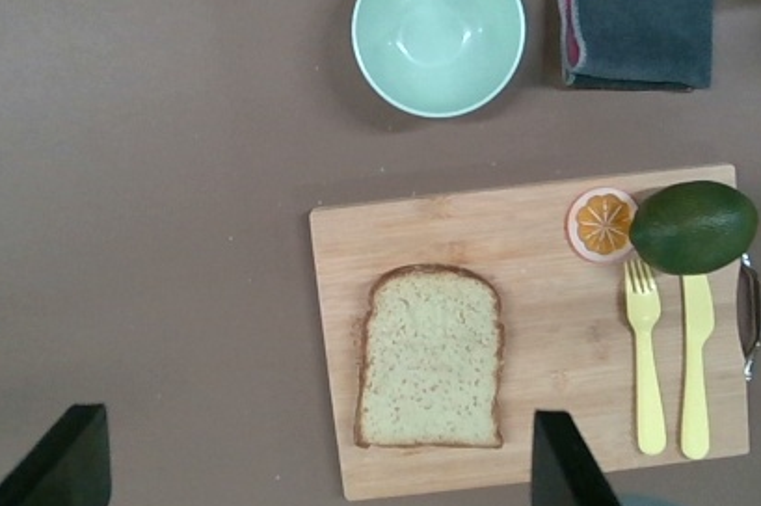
[INFO] the slice at (x=430, y=358)_width: 11cm
